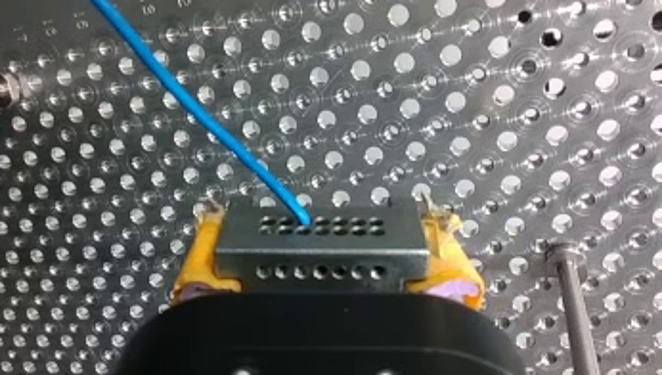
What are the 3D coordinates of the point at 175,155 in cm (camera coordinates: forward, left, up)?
(30.6, 8.3, 1.7)

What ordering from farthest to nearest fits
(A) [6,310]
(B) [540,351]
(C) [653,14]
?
(A) [6,310] → (B) [540,351] → (C) [653,14]

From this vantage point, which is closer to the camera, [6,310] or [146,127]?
[146,127]

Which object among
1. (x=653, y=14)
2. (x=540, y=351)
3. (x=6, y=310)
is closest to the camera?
(x=653, y=14)

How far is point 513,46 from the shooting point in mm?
245

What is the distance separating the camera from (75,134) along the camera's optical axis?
31.6 centimetres

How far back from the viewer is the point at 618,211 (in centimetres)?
25.5

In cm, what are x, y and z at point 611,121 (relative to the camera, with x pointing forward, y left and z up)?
(24.4, -11.7, 2.7)

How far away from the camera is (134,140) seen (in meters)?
0.31

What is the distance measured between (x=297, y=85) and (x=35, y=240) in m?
0.20

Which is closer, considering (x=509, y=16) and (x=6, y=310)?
(x=509, y=16)

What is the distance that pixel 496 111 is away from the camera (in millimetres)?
255

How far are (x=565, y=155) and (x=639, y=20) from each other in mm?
60

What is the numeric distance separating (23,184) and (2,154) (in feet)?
0.07

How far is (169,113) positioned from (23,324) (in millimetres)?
191

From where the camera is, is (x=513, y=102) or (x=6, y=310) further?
(x=6, y=310)

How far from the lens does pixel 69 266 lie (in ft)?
1.14

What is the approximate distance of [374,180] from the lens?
280 millimetres

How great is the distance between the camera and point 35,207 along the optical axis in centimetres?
34.3

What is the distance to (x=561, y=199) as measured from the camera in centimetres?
26.0

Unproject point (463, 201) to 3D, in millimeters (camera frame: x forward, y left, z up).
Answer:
(271, -62, -7)

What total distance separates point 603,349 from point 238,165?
20.1 centimetres

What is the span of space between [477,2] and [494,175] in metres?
0.07
